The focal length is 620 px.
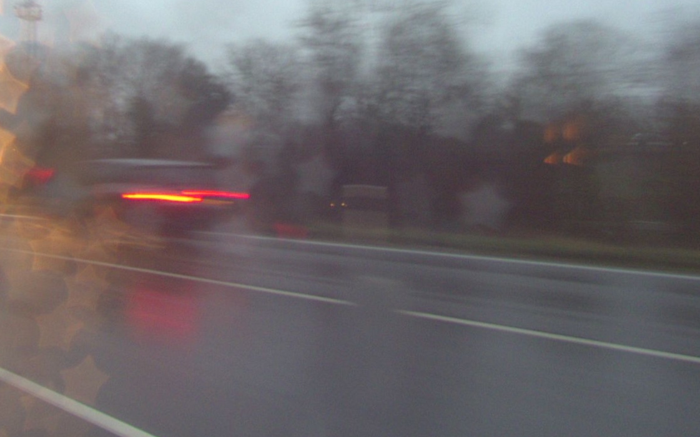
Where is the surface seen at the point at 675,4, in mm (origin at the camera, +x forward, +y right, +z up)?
(23852, 11853, 7690)

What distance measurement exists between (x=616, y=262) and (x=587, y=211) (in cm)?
796

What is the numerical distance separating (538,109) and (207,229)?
11.3 meters

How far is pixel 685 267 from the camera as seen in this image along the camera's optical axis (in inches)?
340

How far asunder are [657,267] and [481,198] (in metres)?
8.04

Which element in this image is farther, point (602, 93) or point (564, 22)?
point (564, 22)

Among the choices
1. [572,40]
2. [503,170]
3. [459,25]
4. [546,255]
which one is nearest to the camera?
[546,255]

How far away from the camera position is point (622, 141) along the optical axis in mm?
19117

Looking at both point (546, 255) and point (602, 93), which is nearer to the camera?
point (546, 255)

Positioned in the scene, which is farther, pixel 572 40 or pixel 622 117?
pixel 572 40

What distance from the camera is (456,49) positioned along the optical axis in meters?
21.8

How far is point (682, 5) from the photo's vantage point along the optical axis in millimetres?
23847

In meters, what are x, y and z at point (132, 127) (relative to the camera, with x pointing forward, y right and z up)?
(30.75, -11.20, 4.50)

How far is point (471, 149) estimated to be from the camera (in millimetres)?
21464

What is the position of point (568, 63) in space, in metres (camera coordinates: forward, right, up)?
(19.51, 6.56, 4.61)

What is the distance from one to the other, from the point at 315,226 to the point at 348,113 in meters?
13.5

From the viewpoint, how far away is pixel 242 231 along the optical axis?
9.66m

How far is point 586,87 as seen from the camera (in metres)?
18.1

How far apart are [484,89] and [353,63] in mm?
7282

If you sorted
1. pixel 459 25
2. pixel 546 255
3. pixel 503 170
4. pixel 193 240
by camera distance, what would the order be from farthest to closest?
pixel 459 25
pixel 503 170
pixel 546 255
pixel 193 240

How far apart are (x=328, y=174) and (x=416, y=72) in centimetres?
983

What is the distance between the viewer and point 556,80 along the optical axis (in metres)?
20.1

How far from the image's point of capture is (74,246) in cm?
1085
